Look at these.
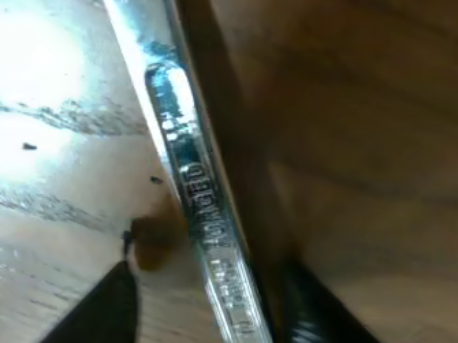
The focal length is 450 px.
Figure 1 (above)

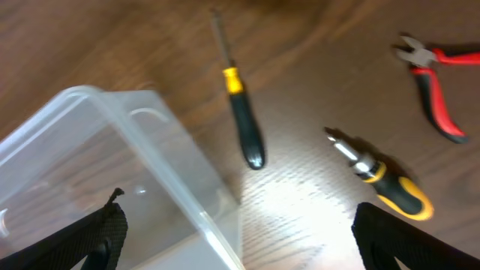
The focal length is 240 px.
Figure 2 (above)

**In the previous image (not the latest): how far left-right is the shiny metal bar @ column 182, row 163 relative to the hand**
left: 4 mm

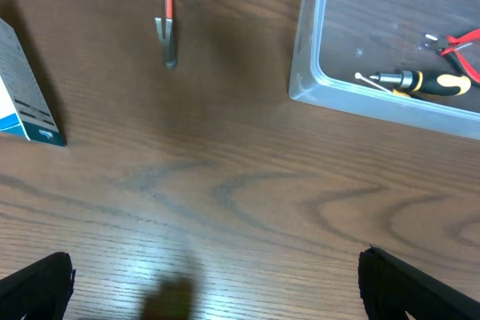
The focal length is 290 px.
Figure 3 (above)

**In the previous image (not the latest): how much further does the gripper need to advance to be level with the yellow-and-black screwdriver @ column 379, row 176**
about 112 mm

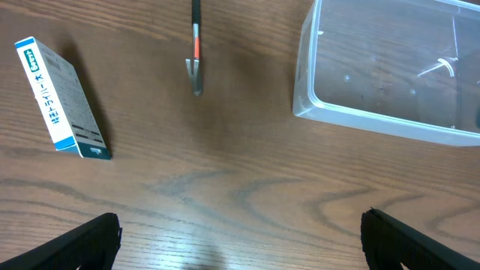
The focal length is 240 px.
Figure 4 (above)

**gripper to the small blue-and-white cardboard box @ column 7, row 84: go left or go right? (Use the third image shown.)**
left

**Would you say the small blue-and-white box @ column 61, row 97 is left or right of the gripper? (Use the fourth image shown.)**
left

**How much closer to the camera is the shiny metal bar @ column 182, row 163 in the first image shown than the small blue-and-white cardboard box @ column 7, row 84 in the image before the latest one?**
176 mm

